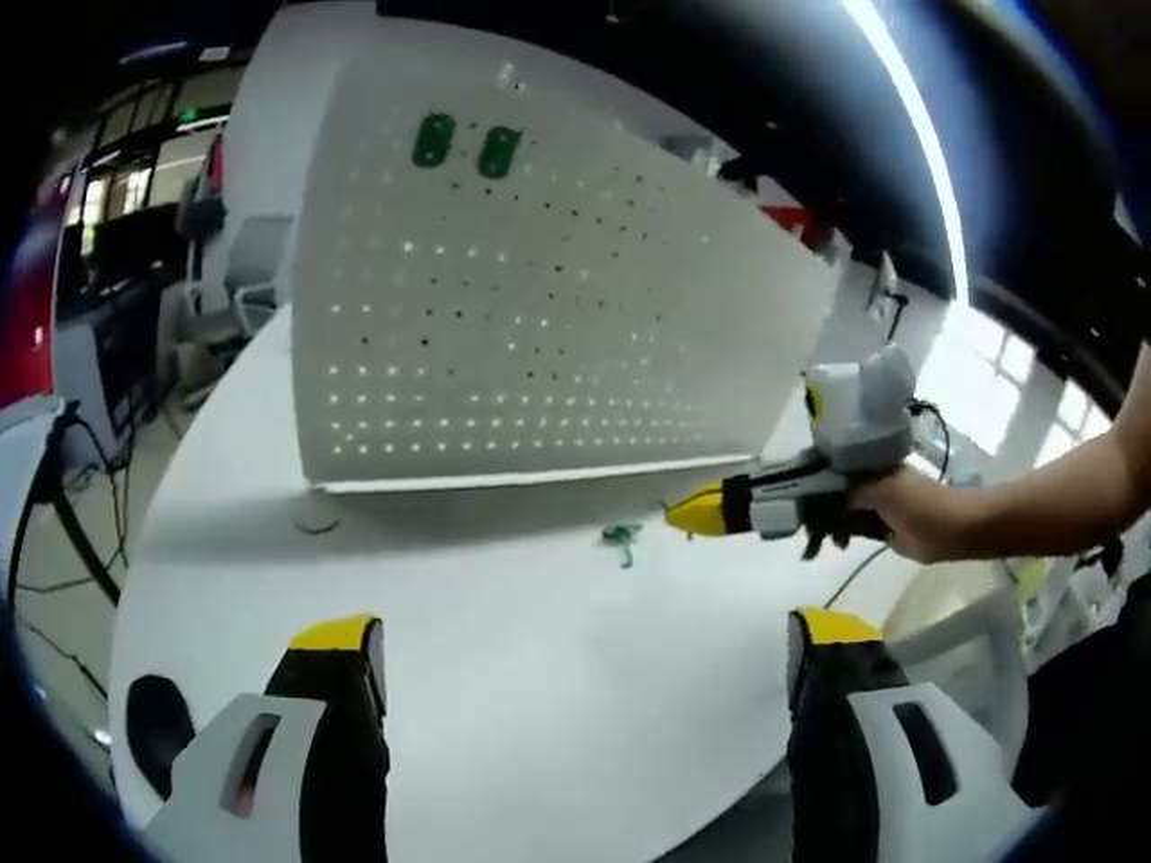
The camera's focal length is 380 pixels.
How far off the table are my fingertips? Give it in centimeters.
15.7 centimeters
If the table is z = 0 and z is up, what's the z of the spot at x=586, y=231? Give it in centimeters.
26.9 centimeters
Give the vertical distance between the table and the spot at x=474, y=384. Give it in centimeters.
11.6 centimeters
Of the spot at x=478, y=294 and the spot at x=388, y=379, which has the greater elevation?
The spot at x=478, y=294
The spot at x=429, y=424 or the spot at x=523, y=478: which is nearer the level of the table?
The spot at x=523, y=478
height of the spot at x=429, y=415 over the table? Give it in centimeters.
8.4 centimeters
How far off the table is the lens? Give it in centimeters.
26.0 centimeters
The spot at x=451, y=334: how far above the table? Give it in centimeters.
16.1 centimeters
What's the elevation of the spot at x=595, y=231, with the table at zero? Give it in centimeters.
27.1 centimeters
